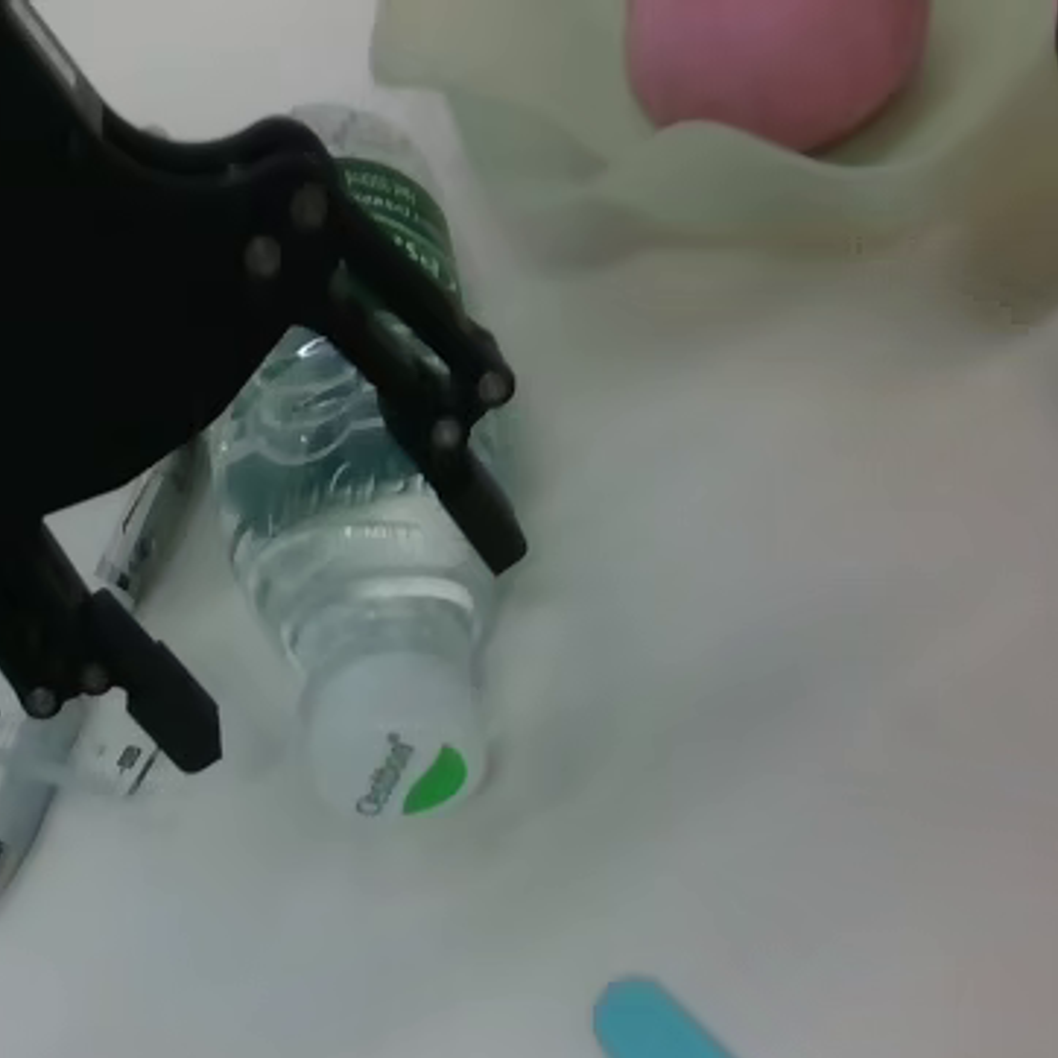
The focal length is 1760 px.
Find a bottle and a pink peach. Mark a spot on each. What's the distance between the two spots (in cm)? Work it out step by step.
Bottle: at (355, 629), depth ≈ 32.9 cm
Pink peach: at (778, 65), depth ≈ 37.3 cm
Offset across the image ≈ 15.0 cm
Depth offset = 37.3 − 32.9 = 4.4 cm
Straight-line distance = √(offset across the image² + depth offset²) = √(15.0² + 4.4²) = 15.6 cm
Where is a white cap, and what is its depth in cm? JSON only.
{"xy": [404, 767], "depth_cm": 31.7}
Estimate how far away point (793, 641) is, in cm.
33.5
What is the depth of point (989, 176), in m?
0.377
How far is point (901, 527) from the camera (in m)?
0.339
